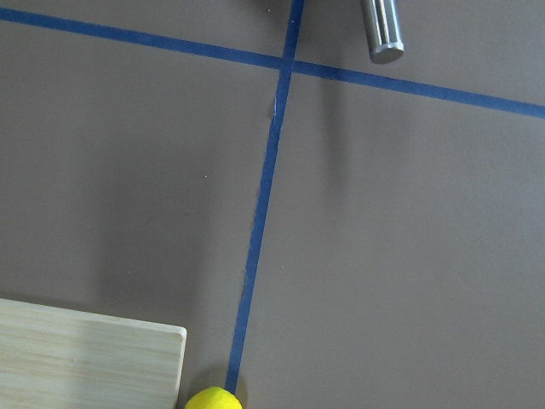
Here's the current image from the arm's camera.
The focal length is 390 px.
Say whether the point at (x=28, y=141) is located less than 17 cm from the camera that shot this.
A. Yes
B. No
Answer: B.
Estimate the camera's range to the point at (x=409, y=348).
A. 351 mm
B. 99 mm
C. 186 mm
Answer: A.
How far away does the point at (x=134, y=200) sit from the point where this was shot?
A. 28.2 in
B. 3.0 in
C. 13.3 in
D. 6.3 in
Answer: C.
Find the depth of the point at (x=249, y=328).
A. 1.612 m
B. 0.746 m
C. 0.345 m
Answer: C.
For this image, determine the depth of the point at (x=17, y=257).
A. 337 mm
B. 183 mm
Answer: A.
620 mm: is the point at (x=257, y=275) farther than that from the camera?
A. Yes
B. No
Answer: B.
